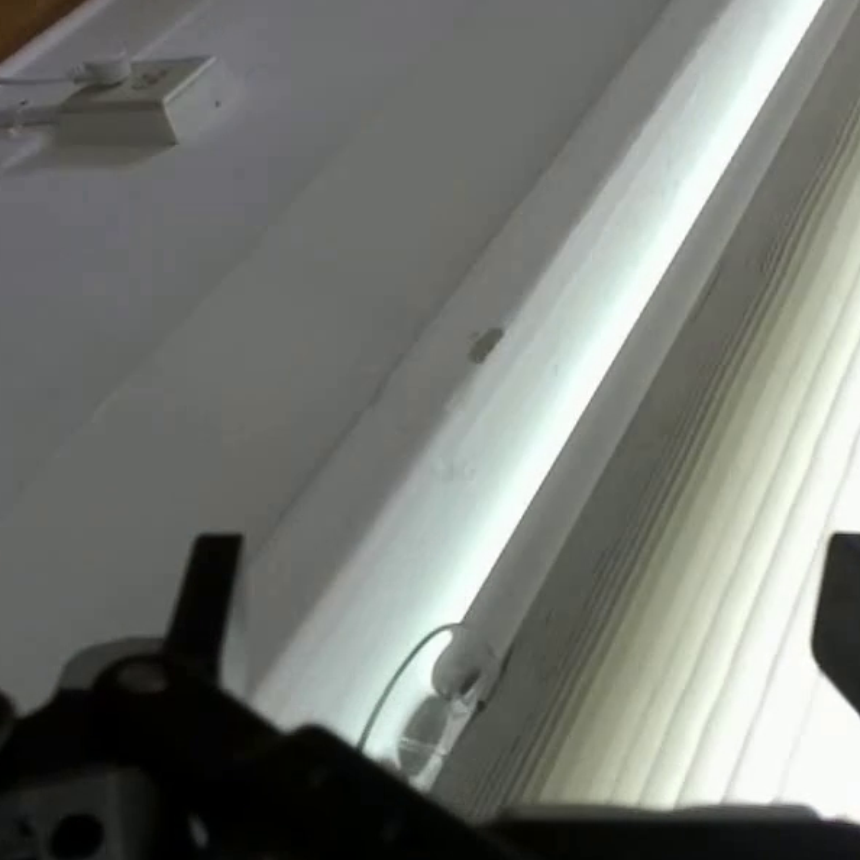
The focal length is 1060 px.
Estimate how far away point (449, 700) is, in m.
0.22
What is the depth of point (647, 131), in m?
0.32
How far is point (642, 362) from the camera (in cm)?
27.6
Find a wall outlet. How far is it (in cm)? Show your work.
Position in the image: (175, 93)
Opposite edges: (58, 108), (235, 98)
Span in the image = sqrt((235 - 58)^2 + (108 - 98)^2) = 177 px
Physical span ≈ 13.4 cm
Distance = focal length * physical span / span in the image = 1060 * 13.4 / 177 = 80.2 cm
